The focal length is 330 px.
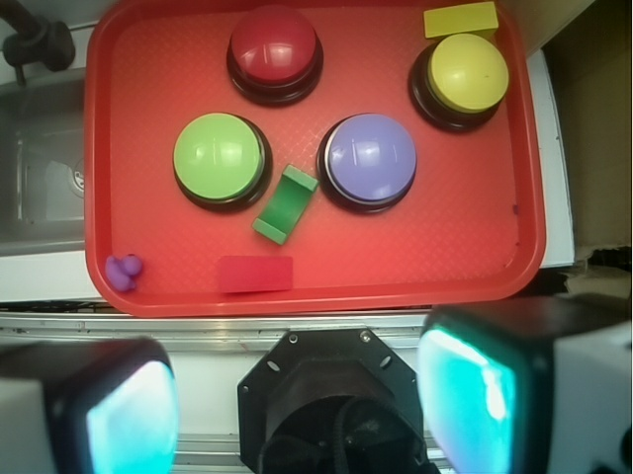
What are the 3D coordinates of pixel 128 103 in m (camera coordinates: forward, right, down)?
(0.289, -0.158, -0.127)

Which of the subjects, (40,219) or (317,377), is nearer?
(317,377)

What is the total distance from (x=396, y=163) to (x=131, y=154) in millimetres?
231

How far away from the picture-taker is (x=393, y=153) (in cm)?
25.8

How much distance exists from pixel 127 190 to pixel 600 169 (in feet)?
1.44

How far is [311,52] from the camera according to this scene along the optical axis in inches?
10.24

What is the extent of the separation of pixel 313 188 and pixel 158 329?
0.583 ft

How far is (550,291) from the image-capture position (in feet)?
0.97

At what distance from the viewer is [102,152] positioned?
28.1 cm

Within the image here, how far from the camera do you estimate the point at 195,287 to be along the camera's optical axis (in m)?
0.28

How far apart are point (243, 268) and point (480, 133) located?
247 millimetres

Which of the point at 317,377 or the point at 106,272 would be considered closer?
the point at 317,377

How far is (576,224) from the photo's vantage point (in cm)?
29.5

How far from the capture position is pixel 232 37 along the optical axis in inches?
10.35

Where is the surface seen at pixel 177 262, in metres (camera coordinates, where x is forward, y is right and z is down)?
(0.285, -0.108, 0.018)

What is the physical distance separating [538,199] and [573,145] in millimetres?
79

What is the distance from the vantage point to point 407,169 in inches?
10.23

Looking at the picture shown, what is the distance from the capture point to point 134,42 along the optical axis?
0.29 metres

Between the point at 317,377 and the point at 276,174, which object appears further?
the point at 276,174

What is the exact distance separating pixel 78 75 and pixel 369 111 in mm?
278

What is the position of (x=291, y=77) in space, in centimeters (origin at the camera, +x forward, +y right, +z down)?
(26.1, -0.8, -13.3)
